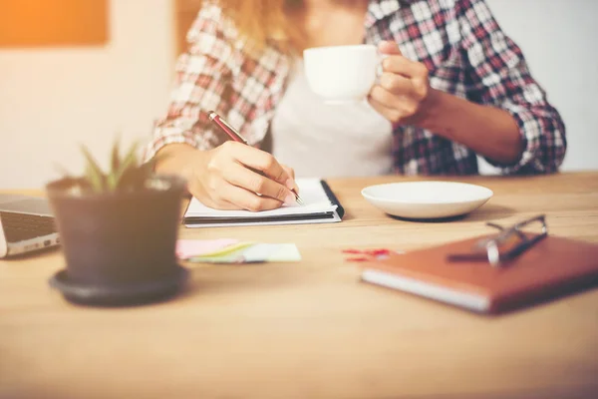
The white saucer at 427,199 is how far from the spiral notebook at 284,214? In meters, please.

0.198 m

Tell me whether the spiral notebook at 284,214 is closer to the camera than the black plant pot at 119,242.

no

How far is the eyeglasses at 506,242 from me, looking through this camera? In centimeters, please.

89.2 cm

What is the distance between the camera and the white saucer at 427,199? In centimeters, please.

117.6 cm

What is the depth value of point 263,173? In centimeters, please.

110.9 cm

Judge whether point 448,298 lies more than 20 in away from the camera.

yes

